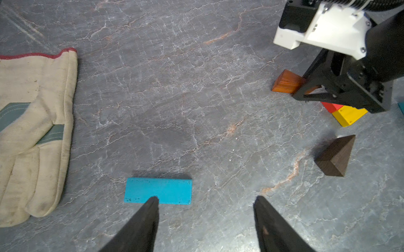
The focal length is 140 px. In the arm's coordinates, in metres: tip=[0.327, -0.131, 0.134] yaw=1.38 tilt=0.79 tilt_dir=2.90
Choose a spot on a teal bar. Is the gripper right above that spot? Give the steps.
Teal bar: pixel (158, 189)
Where the gripper would land: (200, 188)
Offset right in the image ≈ -0.057 m
Offset up in the image ≈ -0.001 m
Image right, in the arm's axes = (cos(yaw), sin(yaw)) = (cos(1.38), sin(1.38)) = (0.190, 0.982)
Image up, in the arm's axes = (-sin(yaw), cos(yaw)) = (-0.982, 0.190)
Move = offset right × image right + offset up × image up = -0.057 × (0.190, 0.982) + (-0.001) × (-0.982, 0.190) = (-0.010, -0.056) m
Goal = tip + move = (0.327, -0.131) + (-0.010, -0.056) = (0.317, -0.187) m
Length of the move = √((-0.010)² + (-0.056)²) = 0.057 m
Lined up (within 0.02 m)? 0.057 ≥ 0.02, so no
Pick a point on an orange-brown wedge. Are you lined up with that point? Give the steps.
Orange-brown wedge: pixel (286, 81)
Where the gripper would land: (200, 188)
Offset right in the image ≈ 0.139 m
Offset up in the image ≈ 0.152 m
Image right, in the arm's axes = (cos(yaw), sin(yaw)) = (cos(1.38), sin(1.38)) = (0.190, 0.982)
Image up, in the arm's axes = (-sin(yaw), cos(yaw)) = (-0.982, 0.190)
Move = offset right × image right + offset up × image up = 0.139 × (0.190, 0.982) + 0.152 × (-0.982, 0.190) = (-0.123, 0.165) m
Goal = tip + move = (0.327, -0.131) + (-0.123, 0.165) = (0.204, 0.034) m
Length of the move = √((-0.123)² + 0.165²) = 0.206 m
Lined up (within 0.02 m)? 0.206 ≥ 0.02, so no
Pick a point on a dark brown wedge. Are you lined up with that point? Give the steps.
Dark brown wedge: pixel (334, 155)
Where the gripper would land: (200, 188)
Offset right in the image ≈ 0.189 m
Offset up in the image ≈ 0.041 m
Image right, in the arm's axes = (cos(yaw), sin(yaw)) = (cos(1.38), sin(1.38)) = (0.190, 0.982)
Image up, in the arm's axes = (-sin(yaw), cos(yaw)) = (-0.982, 0.190)
Move = offset right × image right + offset up × image up = 0.189 × (0.190, 0.982) + 0.041 × (-0.982, 0.190) = (-0.004, 0.193) m
Goal = tip + move = (0.327, -0.131) + (-0.004, 0.193) = (0.323, 0.062) m
Length of the move = √((-0.004)² + 0.193²) = 0.193 m
Lined up (within 0.02 m)? 0.193 ≥ 0.02, so no
